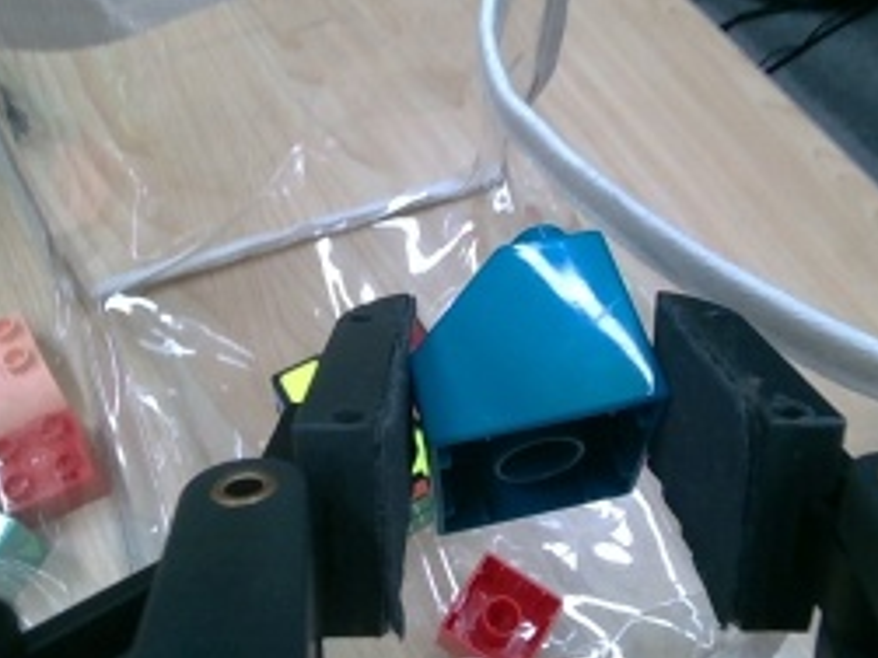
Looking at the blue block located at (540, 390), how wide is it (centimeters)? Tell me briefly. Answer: The blue block located at (540, 390): about 2.8 cm.
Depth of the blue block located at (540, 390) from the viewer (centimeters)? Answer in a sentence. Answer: That's 8.5 cm.
